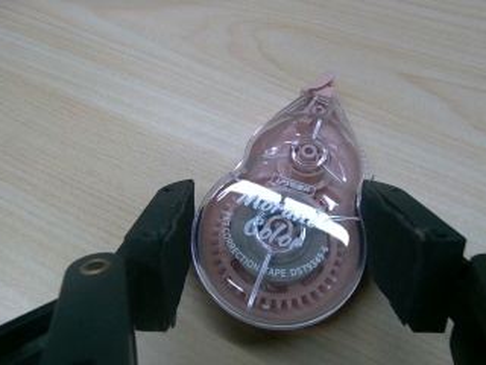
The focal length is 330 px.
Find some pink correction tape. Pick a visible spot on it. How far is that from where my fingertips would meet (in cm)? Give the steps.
Where the fingertips would meet: at (274, 201), depth: about 11.2 cm
Pink correction tape: at (278, 245), depth: about 8.3 cm
Forward = object depth - fingertip depth = 8.3 - 11.2 = -2.9 cm
Right of the fingertips: about -0.1 cm
Down from the fingertips: about 0.9 cm
Straight-line distance = sqrt(forward^2 + right^2 + down^2) = sqrt((-2.9)^2 + (-0.1)^2 + 0.9^2) = 3.0 cm
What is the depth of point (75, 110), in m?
0.140
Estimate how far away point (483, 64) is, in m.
0.146
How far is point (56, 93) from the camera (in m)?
0.145
